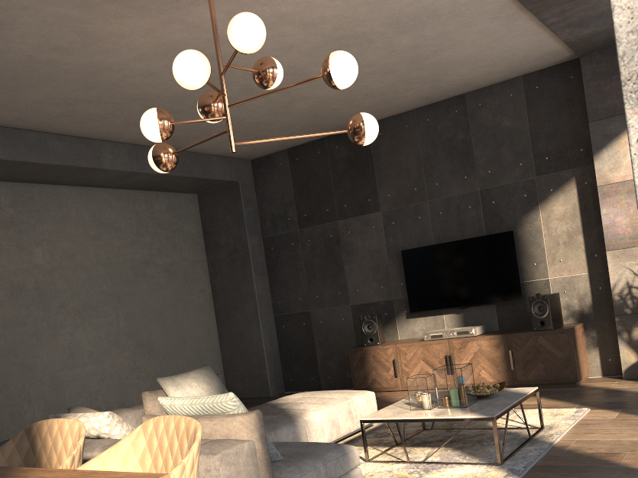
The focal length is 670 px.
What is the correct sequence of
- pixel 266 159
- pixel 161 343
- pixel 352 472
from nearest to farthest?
pixel 352 472, pixel 161 343, pixel 266 159

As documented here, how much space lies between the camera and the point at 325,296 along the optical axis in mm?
8274

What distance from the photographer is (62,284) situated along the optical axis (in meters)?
7.02

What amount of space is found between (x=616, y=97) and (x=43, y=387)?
610cm

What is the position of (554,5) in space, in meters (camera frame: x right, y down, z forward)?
(1.70, -1.67, 5.16)

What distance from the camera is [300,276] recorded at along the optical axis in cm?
847

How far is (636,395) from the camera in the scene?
5.49 metres

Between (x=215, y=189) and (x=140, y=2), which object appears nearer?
(x=140, y=2)

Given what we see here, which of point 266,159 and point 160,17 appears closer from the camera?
point 160,17

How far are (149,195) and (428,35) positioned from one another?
4.18 metres

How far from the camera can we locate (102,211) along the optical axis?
7.65 m

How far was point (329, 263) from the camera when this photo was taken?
824 cm

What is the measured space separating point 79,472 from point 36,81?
399 cm

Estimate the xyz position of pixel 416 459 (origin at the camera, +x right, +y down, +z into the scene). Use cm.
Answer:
(64, 145, 433)

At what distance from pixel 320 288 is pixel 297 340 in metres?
0.77

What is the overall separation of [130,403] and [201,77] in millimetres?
5070

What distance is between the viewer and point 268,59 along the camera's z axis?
4180mm

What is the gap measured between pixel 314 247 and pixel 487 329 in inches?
93.0

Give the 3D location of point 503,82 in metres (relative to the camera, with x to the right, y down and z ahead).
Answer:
(1.86, -1.56, 7.09)

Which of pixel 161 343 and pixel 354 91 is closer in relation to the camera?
pixel 354 91

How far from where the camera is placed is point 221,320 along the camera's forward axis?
8819mm

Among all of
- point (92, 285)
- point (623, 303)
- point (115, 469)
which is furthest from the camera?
point (92, 285)

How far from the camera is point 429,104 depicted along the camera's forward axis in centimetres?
752
